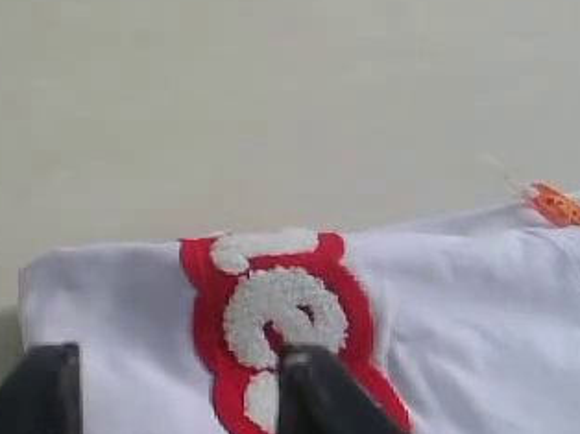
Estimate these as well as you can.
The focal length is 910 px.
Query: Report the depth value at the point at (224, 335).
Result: about 33.9 centimetres
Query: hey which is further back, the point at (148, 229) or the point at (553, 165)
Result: the point at (553, 165)
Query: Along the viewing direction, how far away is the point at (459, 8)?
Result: about 65.8 centimetres
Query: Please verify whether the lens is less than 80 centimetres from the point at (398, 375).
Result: yes
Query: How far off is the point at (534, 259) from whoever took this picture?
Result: about 39.9 centimetres
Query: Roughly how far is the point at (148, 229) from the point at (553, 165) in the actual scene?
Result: about 23.1 centimetres
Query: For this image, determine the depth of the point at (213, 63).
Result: about 54.7 centimetres
